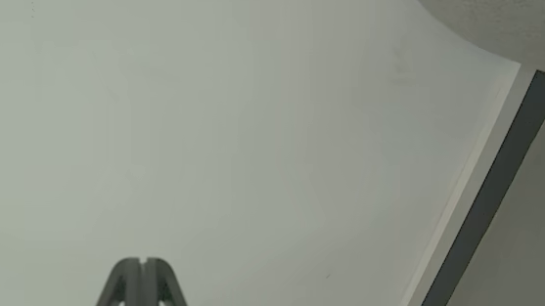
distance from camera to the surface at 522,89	65.3 cm.
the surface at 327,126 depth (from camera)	61.5 cm.
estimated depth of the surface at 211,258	64.0 cm.
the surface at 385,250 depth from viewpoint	70.7 cm.
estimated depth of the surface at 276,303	69.5 cm.
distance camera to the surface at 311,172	63.2 cm.
